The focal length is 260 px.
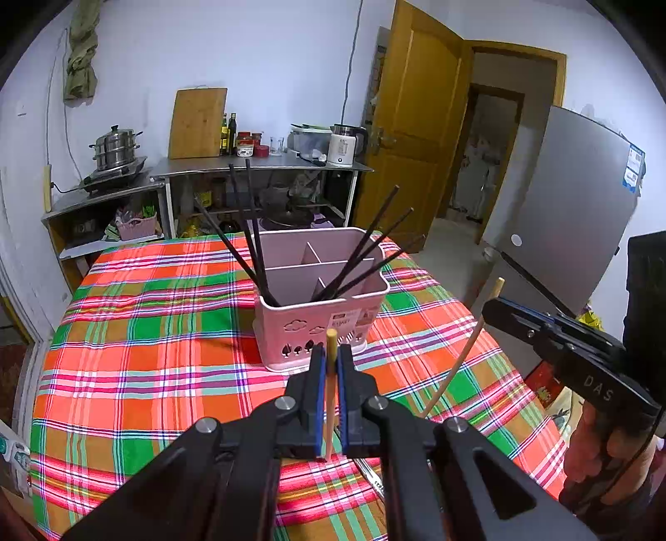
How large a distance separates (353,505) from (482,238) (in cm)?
325.3

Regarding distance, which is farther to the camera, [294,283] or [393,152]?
[393,152]

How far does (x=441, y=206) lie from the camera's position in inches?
123.61

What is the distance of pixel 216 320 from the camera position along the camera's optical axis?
338 mm

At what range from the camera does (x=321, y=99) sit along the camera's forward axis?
137.4 cm

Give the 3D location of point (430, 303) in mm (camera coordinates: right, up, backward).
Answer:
(189, -32, -451)

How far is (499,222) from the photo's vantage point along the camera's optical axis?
2.454m

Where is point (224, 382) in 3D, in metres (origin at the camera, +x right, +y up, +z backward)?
(-0.124, -0.114, -0.271)

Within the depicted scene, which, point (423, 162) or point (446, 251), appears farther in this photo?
point (446, 251)

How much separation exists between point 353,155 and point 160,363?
1348 mm

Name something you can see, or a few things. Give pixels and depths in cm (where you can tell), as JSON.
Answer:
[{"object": "table stand steel shelves", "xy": [258, 166], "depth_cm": 111.5}, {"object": "metal utensil", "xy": [370, 475], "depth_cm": 20.9}, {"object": "wooden door", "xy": [416, 137], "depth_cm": 145.9}, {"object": "steamer pot", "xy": [114, 148]}, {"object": "fridge", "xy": [570, 207]}, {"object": "plaid-covered table", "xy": [166, 333], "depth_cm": 30.2}]

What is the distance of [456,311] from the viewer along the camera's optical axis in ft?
1.439

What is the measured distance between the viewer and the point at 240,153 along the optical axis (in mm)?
1279

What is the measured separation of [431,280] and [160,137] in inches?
63.23

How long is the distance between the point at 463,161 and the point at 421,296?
3.471 meters

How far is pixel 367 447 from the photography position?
67 millimetres

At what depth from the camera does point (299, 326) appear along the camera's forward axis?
0.270 metres

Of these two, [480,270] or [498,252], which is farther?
[498,252]
